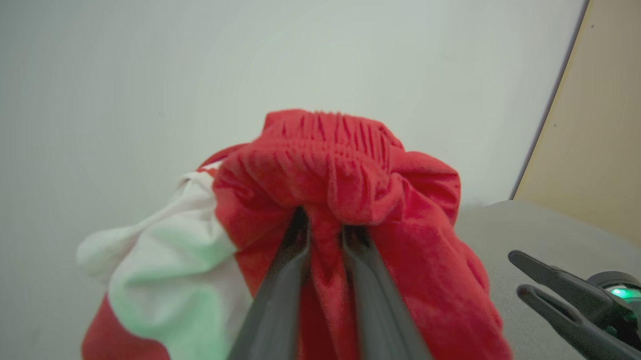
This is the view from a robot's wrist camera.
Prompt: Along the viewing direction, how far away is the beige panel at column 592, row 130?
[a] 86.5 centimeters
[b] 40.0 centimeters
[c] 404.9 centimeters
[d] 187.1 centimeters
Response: [a] 86.5 centimeters

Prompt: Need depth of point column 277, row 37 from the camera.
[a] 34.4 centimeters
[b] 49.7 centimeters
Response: [b] 49.7 centimeters

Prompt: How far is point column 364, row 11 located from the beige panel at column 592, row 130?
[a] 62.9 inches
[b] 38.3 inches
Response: [b] 38.3 inches

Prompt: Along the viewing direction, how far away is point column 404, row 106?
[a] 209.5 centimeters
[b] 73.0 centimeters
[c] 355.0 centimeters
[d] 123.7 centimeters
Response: [b] 73.0 centimeters

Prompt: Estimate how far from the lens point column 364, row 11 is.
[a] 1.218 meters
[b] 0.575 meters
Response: [b] 0.575 meters

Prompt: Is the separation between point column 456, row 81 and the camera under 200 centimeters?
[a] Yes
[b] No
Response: [a] Yes

